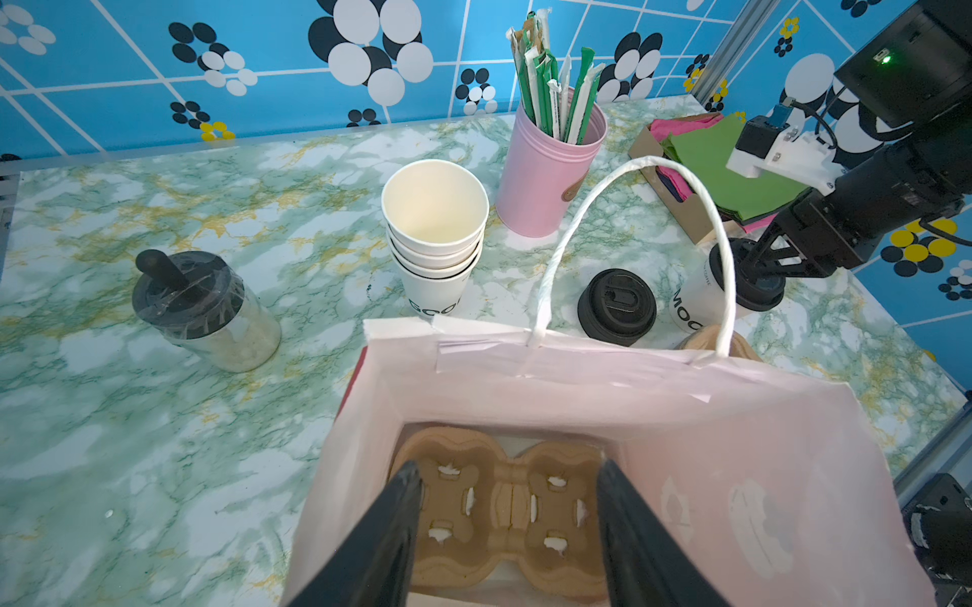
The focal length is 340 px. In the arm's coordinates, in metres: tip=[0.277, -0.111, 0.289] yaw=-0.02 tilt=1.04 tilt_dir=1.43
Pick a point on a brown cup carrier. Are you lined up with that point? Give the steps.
Brown cup carrier: at (514, 509)
Going straight down, the gripper lands at: (444, 500)
Offset right in the image ≈ 0.058 m
Offset up in the image ≈ -0.007 m
Image right, in the arm's axes = (cos(yaw), sin(yaw)) = (cos(-0.02), sin(-0.02)) = (1.000, -0.020)
Image up, in the arm's axes = (-sin(yaw), cos(yaw)) = (0.020, 1.000)
Move = offset right × image right + offset up × image up = 0.058 × (1.000, -0.020) + (-0.007) × (0.020, 1.000) = (0.058, -0.008) m
New position = tip + move = (0.277, -0.111) + (0.058, -0.008) = (0.335, -0.119) m
Length of the move = √(0.058² + (-0.008)²) = 0.059 m
Lined up (within 0.02 m)? 0.059 ≥ 0.02, so no
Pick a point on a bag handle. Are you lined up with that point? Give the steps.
Bag handle: at (727, 327)
Going straight down, the gripper lands at: (444, 500)
Offset right in the image ≈ 0.091 m
Offset up in the image ≈ 0.050 m
Image right, in the arm's axes = (cos(yaw), sin(yaw)) = (cos(-0.02), sin(-0.02)) = (1.000, -0.020)
Image up, in the arm's axes = (-sin(yaw), cos(yaw)) = (0.020, 1.000)
Move = offset right × image right + offset up × image up = 0.091 × (1.000, -0.020) + 0.050 × (0.020, 1.000) = (0.092, 0.048) m
New position = tip + move = (0.277, -0.111) + (0.092, 0.048) = (0.369, -0.063) m
Length of the move = √(0.092² + 0.048²) = 0.104 m
Lined up (within 0.02 m)? 0.104 ≥ 0.02, so no
